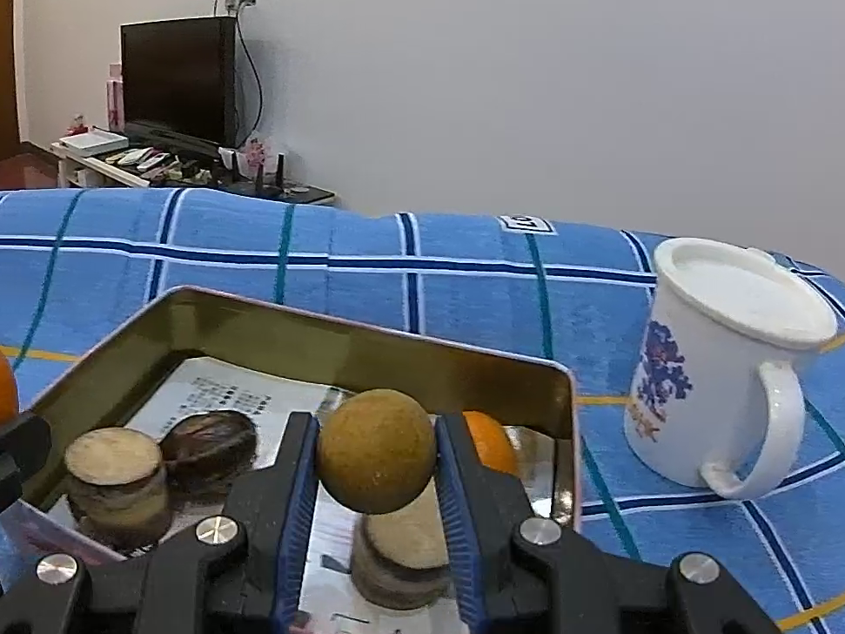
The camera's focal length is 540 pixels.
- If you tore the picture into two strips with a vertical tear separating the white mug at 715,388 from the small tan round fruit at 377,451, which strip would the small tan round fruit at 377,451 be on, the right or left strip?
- Left.
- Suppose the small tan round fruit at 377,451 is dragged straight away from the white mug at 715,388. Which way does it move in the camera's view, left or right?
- Left.
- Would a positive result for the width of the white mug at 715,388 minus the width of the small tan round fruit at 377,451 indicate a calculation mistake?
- No.
